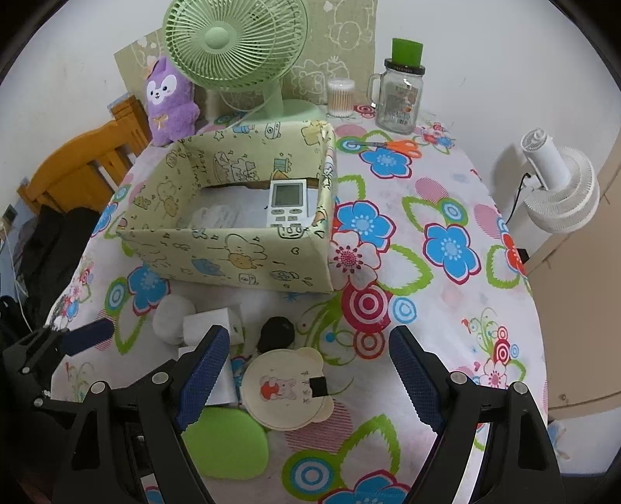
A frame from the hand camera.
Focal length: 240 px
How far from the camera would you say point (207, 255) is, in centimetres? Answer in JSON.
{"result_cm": 18.0}
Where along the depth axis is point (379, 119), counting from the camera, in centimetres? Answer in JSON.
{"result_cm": 37.6}
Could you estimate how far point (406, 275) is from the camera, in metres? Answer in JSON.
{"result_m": 0.238}
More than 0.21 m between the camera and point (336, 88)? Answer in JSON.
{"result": true}
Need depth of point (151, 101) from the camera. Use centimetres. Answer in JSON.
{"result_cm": 33.6}
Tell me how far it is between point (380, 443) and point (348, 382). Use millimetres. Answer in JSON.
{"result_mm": 68}
